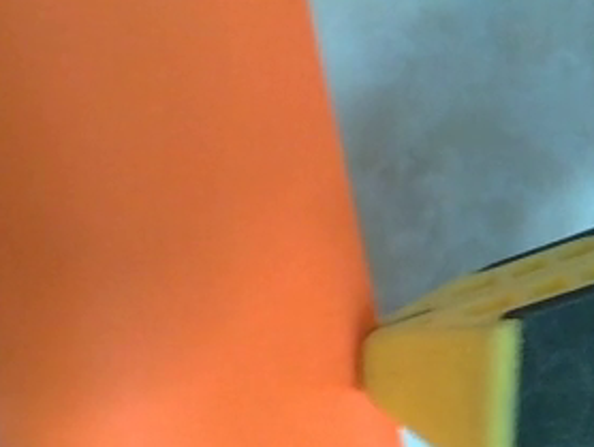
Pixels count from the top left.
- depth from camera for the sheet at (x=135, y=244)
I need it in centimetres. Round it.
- Roughly 15 cm
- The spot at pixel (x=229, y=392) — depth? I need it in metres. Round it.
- Roughly 0.17 m
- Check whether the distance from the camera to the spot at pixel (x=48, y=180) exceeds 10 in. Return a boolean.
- False
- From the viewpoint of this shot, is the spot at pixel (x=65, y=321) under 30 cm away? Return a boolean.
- True
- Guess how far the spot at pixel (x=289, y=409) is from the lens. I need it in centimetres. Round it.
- Roughly 18 cm
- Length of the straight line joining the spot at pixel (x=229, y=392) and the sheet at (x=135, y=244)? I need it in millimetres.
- Roughly 37 mm
